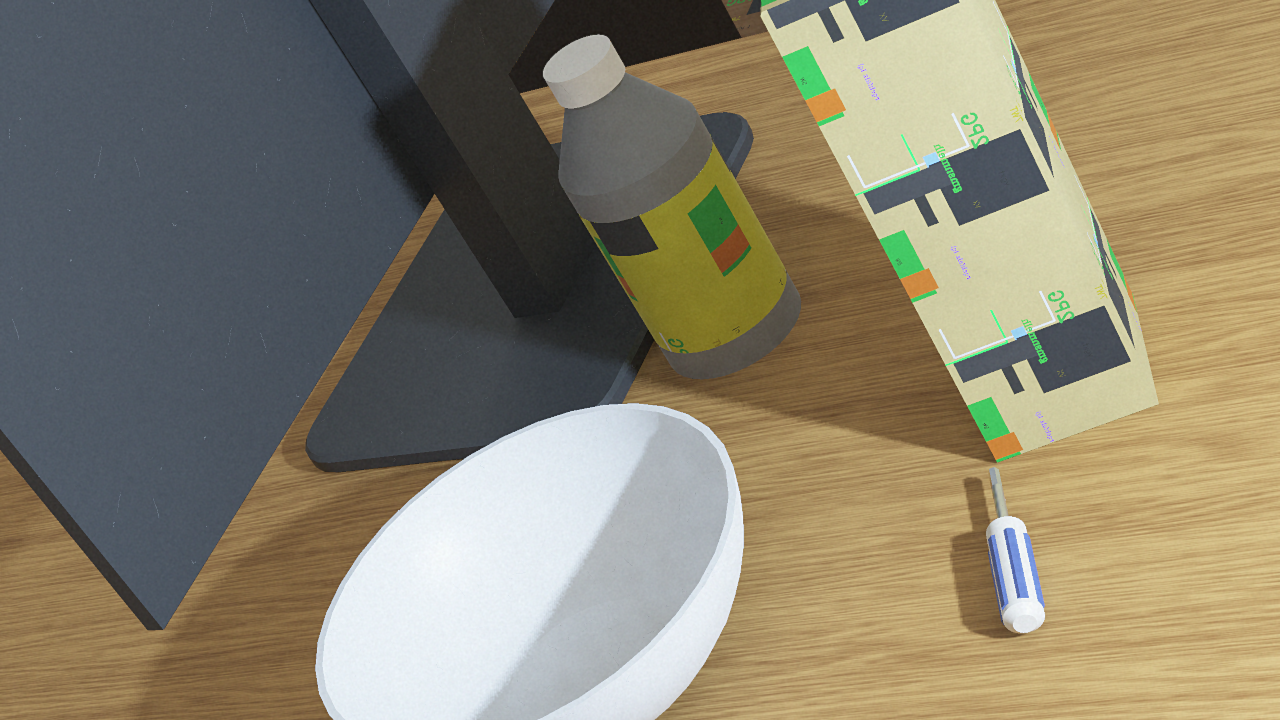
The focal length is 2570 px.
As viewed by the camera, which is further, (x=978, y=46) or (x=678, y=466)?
(x=678, y=466)

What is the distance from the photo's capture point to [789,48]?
2.746ft

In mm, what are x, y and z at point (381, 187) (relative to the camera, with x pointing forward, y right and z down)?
(1091, -110, -73)

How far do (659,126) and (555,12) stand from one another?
1.319 metres

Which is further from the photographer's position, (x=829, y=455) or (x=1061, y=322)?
(x=829, y=455)

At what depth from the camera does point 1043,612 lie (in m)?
0.858

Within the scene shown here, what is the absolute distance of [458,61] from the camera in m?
1.101

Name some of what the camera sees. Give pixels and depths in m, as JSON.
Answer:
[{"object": "bowl", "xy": [544, 578], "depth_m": 0.994}, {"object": "monitor", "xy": [263, 247], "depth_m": 1.025}]

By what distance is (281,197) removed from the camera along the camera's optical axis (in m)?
1.037

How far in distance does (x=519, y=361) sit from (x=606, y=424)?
155 millimetres

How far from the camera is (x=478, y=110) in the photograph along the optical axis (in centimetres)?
110.9

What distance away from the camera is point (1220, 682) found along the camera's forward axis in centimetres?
80.7

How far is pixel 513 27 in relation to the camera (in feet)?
3.882

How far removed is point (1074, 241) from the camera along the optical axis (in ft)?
2.886

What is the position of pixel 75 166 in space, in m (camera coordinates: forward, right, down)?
(0.944, -0.208, -0.071)

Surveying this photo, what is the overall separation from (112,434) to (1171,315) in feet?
1.296

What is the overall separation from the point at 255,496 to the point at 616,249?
236 mm
